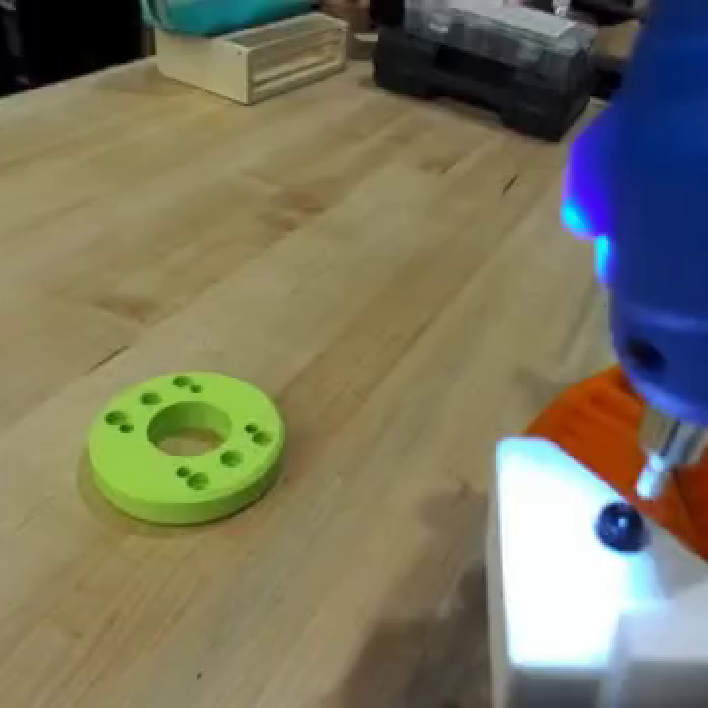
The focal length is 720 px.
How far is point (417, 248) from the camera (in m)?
0.557
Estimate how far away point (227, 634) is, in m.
0.289
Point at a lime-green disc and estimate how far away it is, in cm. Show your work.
Position in the image: (164, 488)
Edge pixels: (89, 448), (282, 448)
Apparent span = 282 - 89 = 193 px
Real span ≈ 8.5 cm
Distance from the camera = focal length × real span / apparent span = 720 × 8.5 / 193 = 31.7 cm
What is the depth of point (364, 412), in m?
0.404
